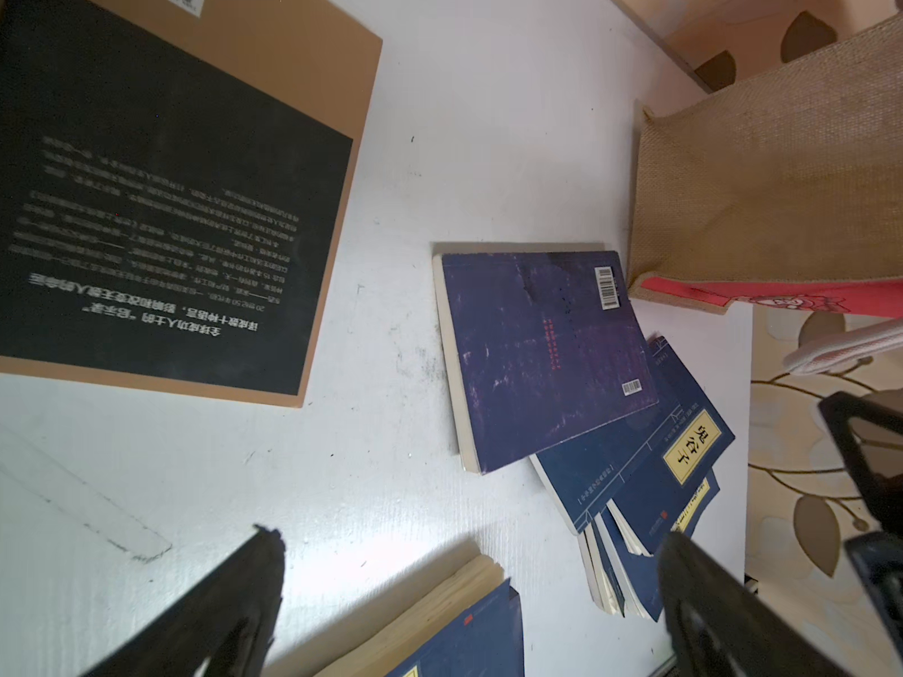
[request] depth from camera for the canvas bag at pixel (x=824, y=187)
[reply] The depth is 294 mm.
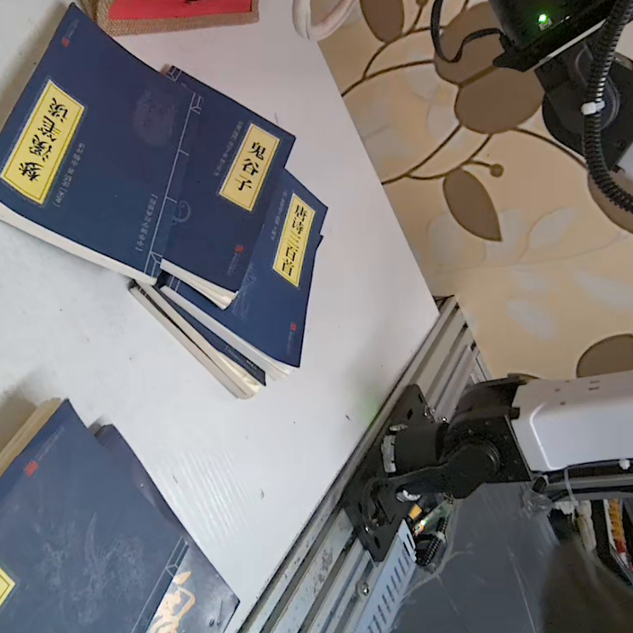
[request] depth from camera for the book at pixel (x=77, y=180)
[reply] The depth is 387 mm.
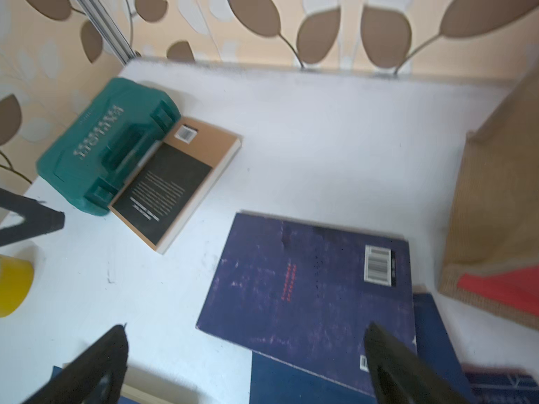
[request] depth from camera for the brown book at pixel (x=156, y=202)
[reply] The depth is 389 mm.
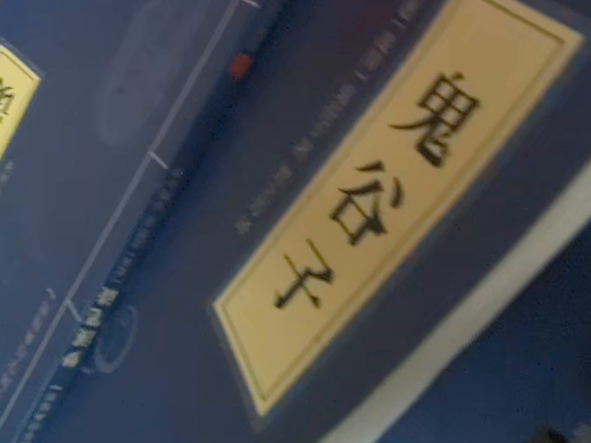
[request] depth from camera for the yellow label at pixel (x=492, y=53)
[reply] The depth is 115 mm.
